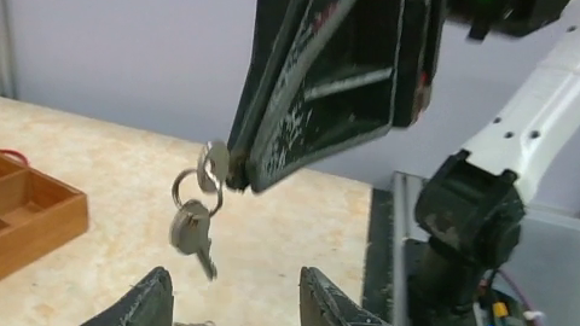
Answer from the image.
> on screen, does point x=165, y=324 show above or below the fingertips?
In the camera image, point x=165, y=324 is below the fingertips.
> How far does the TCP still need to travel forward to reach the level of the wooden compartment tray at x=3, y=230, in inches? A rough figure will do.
7 inches more.
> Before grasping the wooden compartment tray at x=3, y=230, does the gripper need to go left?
Yes.
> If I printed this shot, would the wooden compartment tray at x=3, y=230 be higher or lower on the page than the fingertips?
The wooden compartment tray at x=3, y=230 is higher in the shot.
